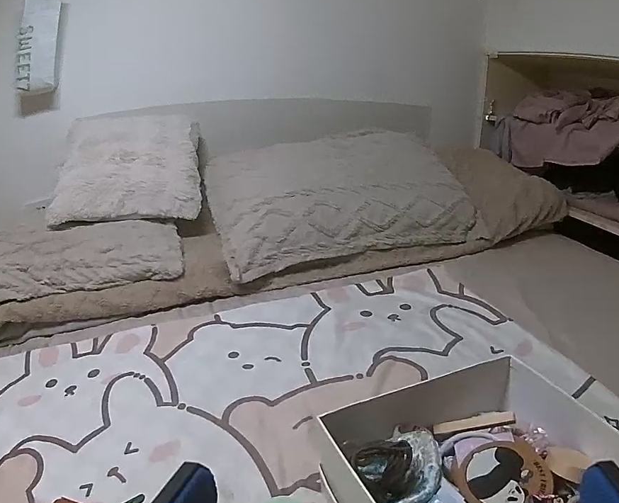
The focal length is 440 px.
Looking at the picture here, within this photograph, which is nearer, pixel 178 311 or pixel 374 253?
pixel 178 311

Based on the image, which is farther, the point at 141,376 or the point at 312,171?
the point at 312,171

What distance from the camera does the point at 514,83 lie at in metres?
1.517

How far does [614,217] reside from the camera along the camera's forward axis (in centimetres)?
110.4

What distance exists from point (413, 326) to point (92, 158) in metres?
0.849

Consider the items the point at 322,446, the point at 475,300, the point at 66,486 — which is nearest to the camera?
the point at 322,446

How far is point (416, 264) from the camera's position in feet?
3.397

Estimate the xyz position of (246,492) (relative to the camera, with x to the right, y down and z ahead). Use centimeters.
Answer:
(-8.2, 26.6, 44.0)

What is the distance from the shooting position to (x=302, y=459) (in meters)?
0.489

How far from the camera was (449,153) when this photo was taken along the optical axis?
57.80 inches

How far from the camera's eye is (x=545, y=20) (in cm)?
117.0

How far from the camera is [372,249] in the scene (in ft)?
3.398

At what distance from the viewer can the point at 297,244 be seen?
0.982 meters

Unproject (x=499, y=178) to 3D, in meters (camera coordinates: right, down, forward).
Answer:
(0.579, -0.249, 1.266)

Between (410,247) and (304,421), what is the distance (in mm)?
616

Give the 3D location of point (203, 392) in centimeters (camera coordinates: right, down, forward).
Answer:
(-16.4, 20.1, 61.7)

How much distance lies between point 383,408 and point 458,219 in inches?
30.94

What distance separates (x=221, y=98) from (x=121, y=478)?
106.5 centimetres

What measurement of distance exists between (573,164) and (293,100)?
87.5cm

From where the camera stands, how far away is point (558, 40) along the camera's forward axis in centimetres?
113.6

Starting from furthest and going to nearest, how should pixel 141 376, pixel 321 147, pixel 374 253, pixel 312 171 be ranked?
pixel 321 147
pixel 312 171
pixel 374 253
pixel 141 376

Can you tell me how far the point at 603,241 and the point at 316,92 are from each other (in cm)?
103.3

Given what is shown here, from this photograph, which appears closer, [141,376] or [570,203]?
[141,376]
